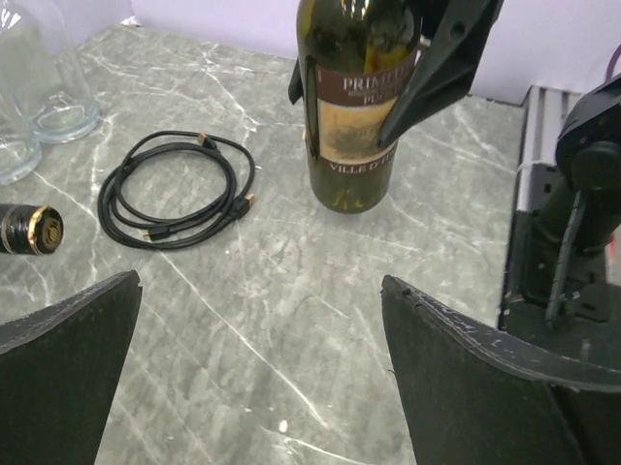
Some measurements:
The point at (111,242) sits 40.8 centimetres from the camera.
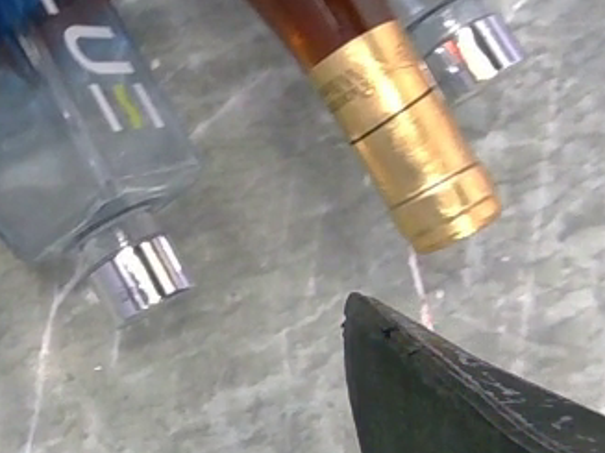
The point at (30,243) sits 26.2 centimetres from the camera.
